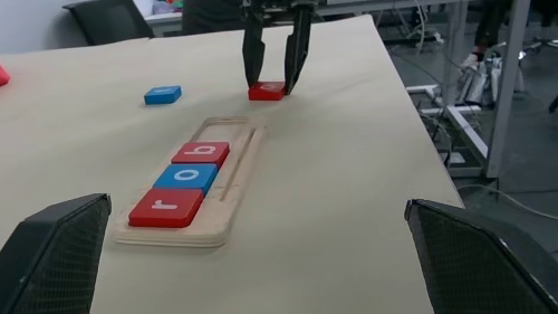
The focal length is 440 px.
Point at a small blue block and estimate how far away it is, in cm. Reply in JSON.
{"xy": [159, 95], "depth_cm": 43.2}
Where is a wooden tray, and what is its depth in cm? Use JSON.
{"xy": [209, 231], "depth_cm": 20.9}
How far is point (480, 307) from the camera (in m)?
0.07
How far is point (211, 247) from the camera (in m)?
0.21
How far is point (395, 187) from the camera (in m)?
0.24
